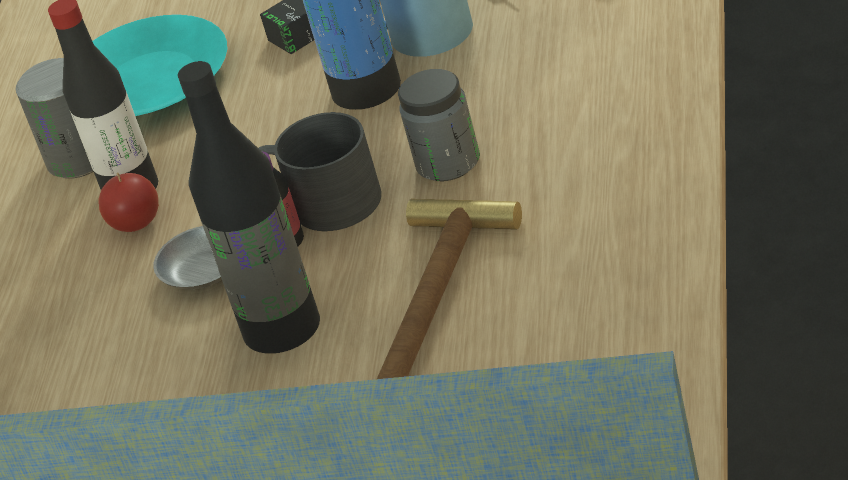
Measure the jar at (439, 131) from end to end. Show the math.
Real span ≈ 11.1 cm
Edges: (423, 71), (453, 179)
Span in pixels = √((453 − 423)² + (179 − 71)²) = 112 px
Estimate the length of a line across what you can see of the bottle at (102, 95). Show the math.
Real span ≈ 5.8 cm
Edges: (69, 108), (124, 87)
Span in pixels = √((124 − 69)² + (108 − 87)²) = 59 px
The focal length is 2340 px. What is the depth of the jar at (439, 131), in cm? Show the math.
Distance from the camera = focal length × real span ÷ span in pixels = 2340 × 11.1 ÷ 112 = 231.9 cm
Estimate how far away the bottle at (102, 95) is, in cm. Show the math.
Distance from the camera = focal length × real span ÷ span in pixels = 2340 × 5.8 ÷ 59 = 230.0 cm
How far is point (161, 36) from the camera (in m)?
2.64
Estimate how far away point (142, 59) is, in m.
2.62
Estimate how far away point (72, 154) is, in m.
2.46
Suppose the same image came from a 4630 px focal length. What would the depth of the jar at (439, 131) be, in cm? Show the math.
Distance from the camera = focal length × real span ÷ span in pixels = 4630 × 11.1 ÷ 112 = 458.9 cm
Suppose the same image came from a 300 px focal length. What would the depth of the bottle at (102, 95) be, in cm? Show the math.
Distance from the camera = focal length × real span ÷ span in pixels = 300 × 5.8 ÷ 59 = 29.5 cm
